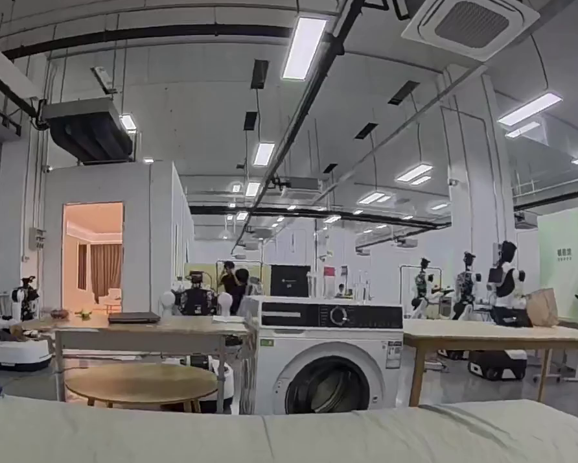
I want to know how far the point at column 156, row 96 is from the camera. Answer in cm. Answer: About 754 cm.
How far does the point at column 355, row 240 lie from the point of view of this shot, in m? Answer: About 8.26 m.
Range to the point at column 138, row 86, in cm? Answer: About 702 cm.
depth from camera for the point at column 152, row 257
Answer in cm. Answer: About 593 cm.
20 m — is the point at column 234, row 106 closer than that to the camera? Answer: Yes.
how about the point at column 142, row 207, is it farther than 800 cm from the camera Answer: No.
